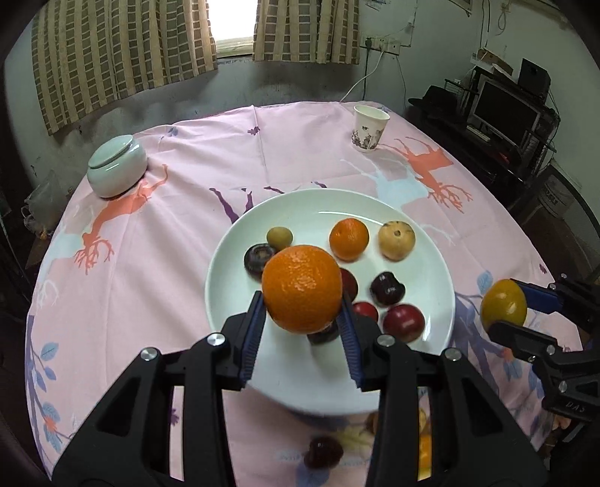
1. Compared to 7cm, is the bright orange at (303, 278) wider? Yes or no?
no
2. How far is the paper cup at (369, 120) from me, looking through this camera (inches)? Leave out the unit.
14.5
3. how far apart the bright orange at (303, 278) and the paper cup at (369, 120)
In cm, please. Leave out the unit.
37.6
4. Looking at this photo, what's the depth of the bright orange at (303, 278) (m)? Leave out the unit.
0.102
